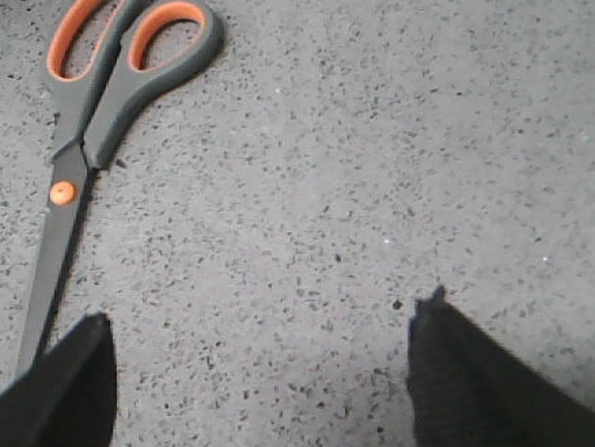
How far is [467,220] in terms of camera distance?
252 mm

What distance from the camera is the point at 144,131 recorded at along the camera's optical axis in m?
0.286

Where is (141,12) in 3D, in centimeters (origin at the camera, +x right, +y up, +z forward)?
(-7.4, 10.1, 30.9)

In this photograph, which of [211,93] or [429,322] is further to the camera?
[211,93]

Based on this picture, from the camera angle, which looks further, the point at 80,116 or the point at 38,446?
the point at 80,116

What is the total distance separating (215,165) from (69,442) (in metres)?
0.193

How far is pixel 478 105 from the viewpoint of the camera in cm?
27.5

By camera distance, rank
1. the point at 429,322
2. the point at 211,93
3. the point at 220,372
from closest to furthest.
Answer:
the point at 429,322 → the point at 220,372 → the point at 211,93

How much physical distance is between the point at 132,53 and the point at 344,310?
0.150 meters

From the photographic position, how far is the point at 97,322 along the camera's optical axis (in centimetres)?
10.8

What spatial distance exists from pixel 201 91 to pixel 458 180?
0.118m

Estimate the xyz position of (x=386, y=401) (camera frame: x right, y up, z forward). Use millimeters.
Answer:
(29, -58, 226)

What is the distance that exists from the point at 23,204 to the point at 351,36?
0.528 feet

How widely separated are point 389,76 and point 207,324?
5.14 inches

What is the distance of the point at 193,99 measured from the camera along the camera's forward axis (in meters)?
0.291

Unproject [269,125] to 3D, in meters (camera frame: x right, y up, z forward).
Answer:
(-0.012, 0.042, 0.281)

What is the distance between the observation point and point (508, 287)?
23.9 centimetres

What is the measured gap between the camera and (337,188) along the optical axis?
0.865 feet

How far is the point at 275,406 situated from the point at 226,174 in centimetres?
9.5

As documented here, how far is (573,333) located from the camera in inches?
9.07

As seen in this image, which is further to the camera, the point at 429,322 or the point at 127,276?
the point at 127,276

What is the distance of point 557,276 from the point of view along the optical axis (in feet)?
0.786

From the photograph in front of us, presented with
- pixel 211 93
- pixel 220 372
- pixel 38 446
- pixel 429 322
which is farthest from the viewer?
pixel 211 93
